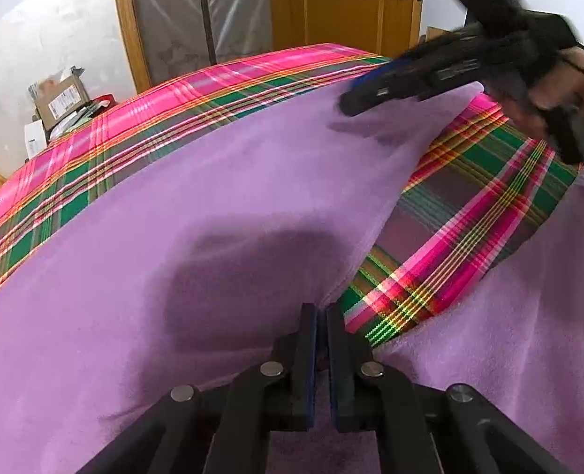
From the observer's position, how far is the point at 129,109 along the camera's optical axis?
360mm

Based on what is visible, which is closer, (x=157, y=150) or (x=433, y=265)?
(x=433, y=265)

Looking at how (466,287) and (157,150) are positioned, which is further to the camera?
(157,150)

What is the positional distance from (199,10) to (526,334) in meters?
1.702

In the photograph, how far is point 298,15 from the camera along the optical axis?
1114mm

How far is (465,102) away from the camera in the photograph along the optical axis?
286 mm

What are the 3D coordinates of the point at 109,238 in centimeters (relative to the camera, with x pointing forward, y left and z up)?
(17.0, 12.7, -0.1)

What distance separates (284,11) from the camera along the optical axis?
1.196 m

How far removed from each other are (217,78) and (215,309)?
0.397m

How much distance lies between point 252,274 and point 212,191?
0.073 meters

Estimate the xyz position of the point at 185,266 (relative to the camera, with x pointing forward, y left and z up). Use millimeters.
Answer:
(150, 58, -16)

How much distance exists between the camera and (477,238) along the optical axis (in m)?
0.155

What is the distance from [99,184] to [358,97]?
242 mm

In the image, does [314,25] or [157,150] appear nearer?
[157,150]

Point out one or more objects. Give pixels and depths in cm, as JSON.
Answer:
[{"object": "plaid-covered table", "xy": [278, 71], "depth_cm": 39.0}]

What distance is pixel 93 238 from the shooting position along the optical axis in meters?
0.171

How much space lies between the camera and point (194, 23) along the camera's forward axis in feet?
3.750

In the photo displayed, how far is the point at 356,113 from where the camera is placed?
19.0cm
